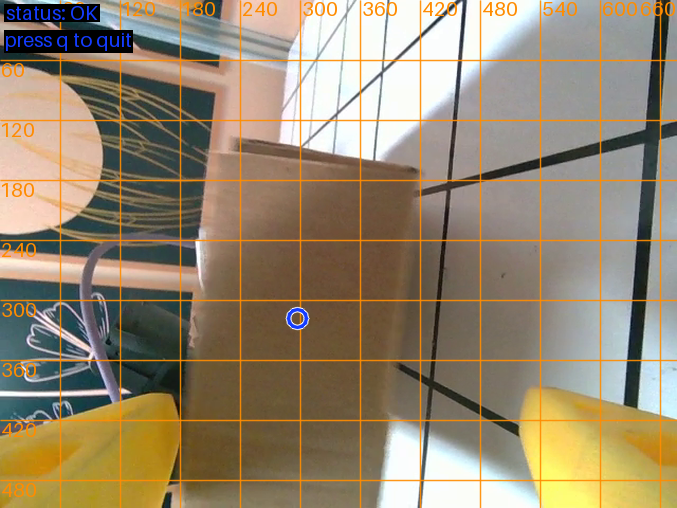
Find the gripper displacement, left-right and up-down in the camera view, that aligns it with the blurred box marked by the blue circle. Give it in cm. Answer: left by 1.2, up by 1.4
